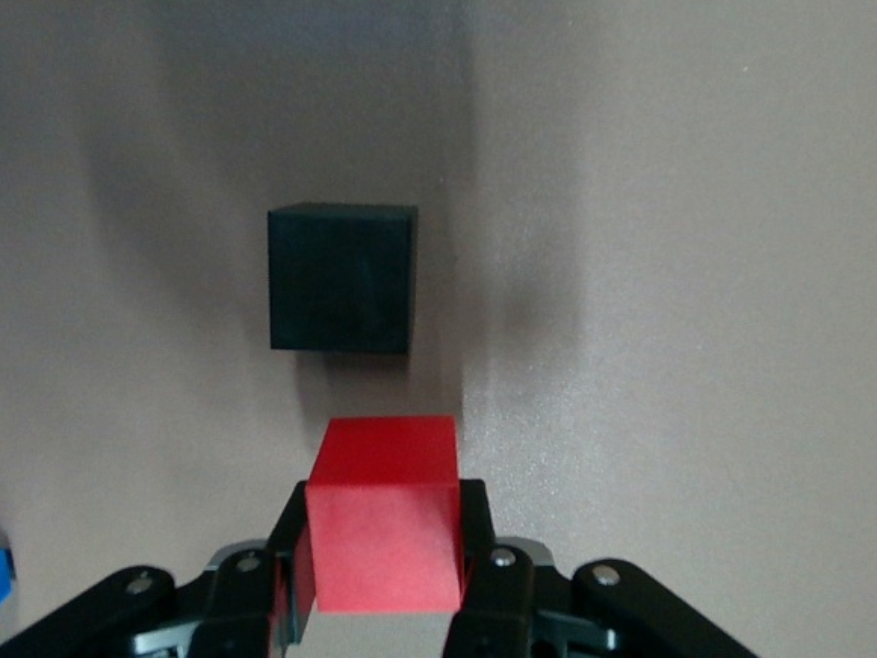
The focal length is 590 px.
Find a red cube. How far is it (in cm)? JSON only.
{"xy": [383, 484], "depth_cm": 12.4}
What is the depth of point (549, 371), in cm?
17.9
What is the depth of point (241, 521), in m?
0.193
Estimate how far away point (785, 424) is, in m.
0.180
